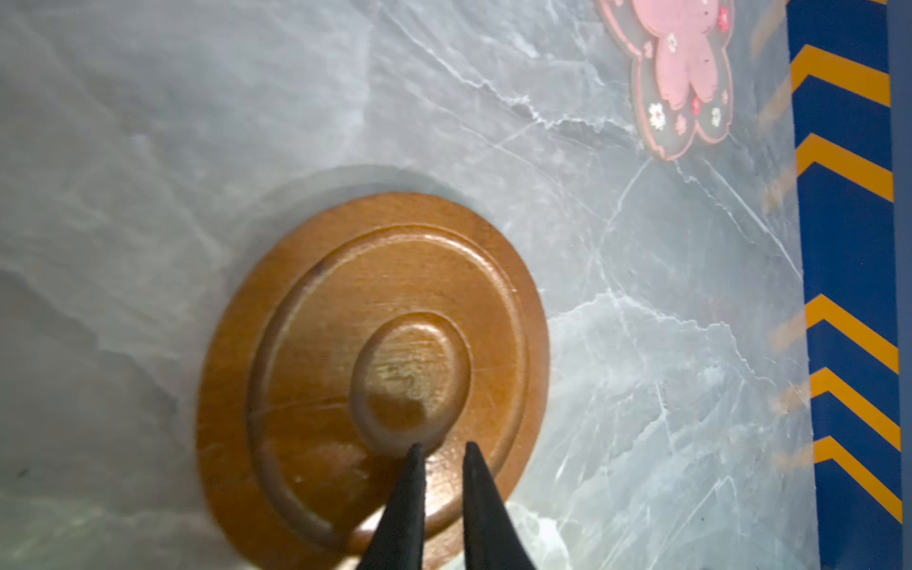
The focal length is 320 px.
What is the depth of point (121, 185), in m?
0.071
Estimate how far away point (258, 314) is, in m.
0.076
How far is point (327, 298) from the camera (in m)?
0.084
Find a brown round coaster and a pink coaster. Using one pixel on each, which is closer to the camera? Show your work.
Brown round coaster: at (381, 337), depth ~ 9.3 cm
Pink coaster: at (672, 34), depth ~ 18.6 cm
Comparison: 9.3 < 18.6
Answer: brown round coaster
